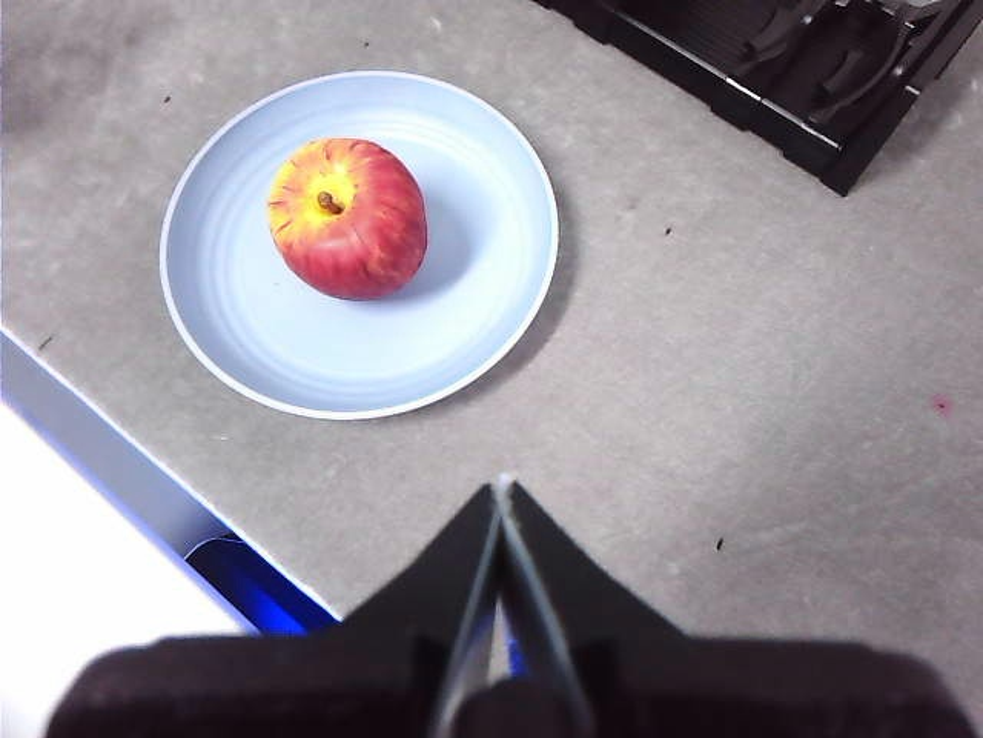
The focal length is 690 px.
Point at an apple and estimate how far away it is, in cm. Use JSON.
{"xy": [346, 214], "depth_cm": 30.9}
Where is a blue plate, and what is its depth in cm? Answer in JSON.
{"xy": [304, 352], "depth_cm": 34.9}
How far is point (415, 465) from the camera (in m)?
0.334
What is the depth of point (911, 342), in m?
0.350
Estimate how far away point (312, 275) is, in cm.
32.3
